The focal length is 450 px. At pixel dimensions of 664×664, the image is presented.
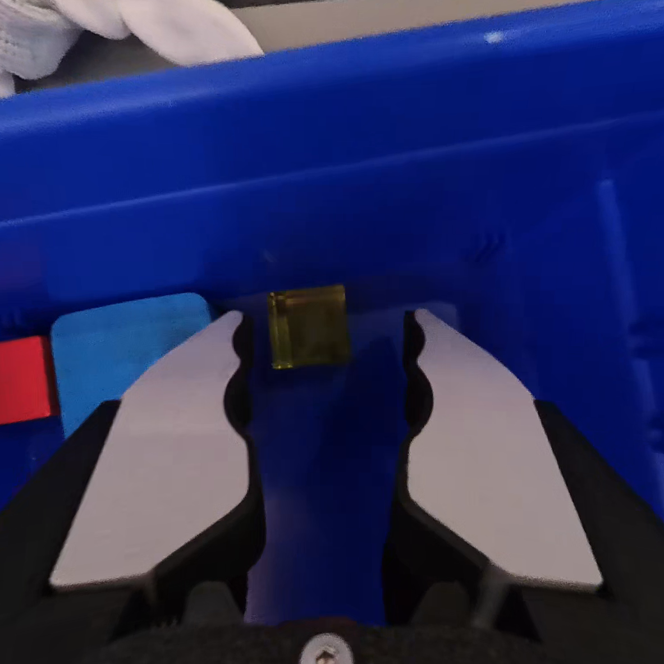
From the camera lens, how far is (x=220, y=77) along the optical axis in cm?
6.8

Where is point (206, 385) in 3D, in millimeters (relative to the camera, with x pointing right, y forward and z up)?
(-27, 95, -12)

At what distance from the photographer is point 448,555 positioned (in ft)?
0.214

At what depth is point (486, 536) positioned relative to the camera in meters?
0.065

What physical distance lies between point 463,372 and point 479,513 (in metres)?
0.037

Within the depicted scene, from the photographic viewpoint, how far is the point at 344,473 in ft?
0.525

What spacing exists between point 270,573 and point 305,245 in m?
0.115

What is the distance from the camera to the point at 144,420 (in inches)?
3.40

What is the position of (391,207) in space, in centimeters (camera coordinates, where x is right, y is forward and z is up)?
(1.5, 11.4, 3.0)

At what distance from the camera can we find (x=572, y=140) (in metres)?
0.096

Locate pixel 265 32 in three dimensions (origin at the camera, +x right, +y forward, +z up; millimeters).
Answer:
(-26, 177, 113)

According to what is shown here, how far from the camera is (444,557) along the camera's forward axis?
0.066m

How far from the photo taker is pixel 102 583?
5.9 centimetres

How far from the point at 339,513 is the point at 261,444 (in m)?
0.037

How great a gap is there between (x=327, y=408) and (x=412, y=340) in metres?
0.052

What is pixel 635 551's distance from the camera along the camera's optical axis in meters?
0.063
